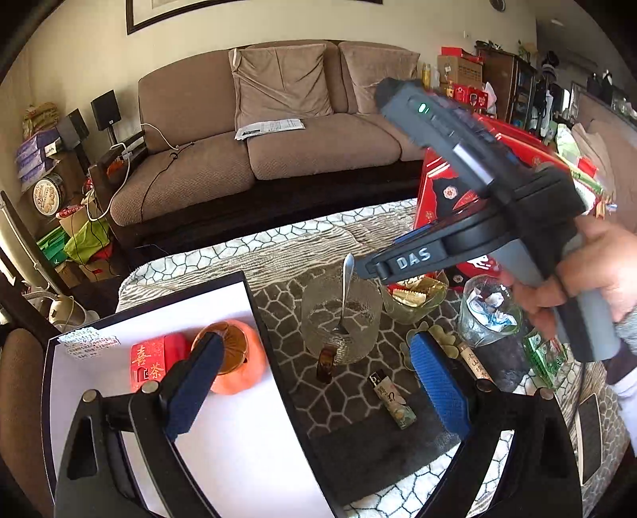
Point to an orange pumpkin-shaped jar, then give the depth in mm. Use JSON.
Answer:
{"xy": [239, 359], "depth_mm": 229}

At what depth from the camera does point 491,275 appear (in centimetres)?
29.6

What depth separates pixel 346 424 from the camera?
0.23 metres

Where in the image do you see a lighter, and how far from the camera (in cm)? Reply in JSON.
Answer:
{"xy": [392, 399], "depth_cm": 24.3}

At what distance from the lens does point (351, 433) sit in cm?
22.8

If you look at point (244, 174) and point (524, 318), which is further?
point (244, 174)

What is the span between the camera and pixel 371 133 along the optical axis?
2.943 feet

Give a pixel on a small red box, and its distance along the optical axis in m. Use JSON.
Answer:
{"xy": [149, 361], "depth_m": 0.219}

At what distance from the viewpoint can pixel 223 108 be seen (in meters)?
0.97

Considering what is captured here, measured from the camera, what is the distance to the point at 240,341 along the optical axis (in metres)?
0.24

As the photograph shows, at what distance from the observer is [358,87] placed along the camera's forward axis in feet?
3.53

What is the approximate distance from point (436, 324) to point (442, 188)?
0.18m

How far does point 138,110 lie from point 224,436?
1.62m

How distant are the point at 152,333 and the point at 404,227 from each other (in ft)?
1.49

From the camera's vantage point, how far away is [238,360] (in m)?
0.23

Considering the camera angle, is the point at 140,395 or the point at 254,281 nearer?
the point at 140,395

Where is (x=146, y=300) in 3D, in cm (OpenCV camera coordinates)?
(-27.8, 5.3, 32.8)

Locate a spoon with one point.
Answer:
[342,315]

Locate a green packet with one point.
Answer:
[546,357]

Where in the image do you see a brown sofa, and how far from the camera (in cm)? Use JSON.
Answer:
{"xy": [279, 140], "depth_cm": 83.3}

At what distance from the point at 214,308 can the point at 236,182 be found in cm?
66.0

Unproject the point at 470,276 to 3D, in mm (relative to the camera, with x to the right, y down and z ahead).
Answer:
(229, 13, 319)

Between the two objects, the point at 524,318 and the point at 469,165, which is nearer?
the point at 469,165
